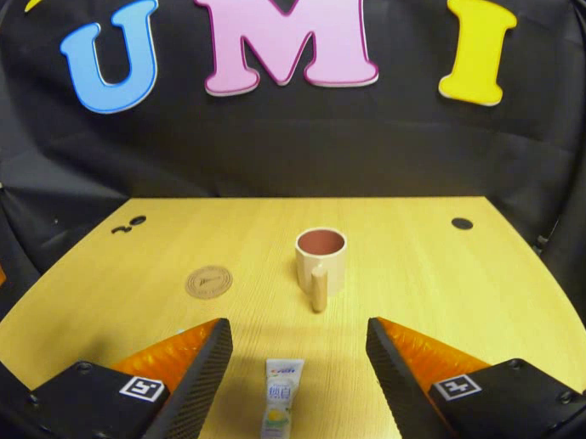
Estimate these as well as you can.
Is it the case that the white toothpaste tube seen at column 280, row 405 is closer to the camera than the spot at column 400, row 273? Yes
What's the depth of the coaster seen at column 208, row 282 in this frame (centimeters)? 48
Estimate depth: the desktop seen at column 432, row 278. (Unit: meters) 0.41
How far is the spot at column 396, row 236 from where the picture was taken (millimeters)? 539
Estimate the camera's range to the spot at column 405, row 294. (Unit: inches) 16
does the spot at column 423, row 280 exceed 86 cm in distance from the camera No
